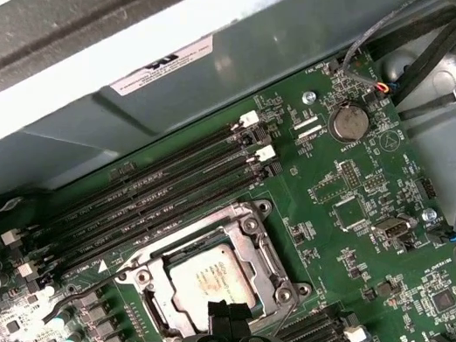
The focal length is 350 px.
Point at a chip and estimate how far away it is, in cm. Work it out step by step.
Location: (444, 300)
Opposite edges: (434, 305), (453, 296)
Span in pixels = sqrt((453 - 434)^2 + (305 - 296)^2) = 21 px
Actual span: about 1.3 cm
Depth = focal length * actual span / span in pixels = 350 * 1.3 / 21 = 21.7 cm
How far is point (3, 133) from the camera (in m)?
0.06
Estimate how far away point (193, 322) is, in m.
0.20
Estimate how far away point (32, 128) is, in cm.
9.6
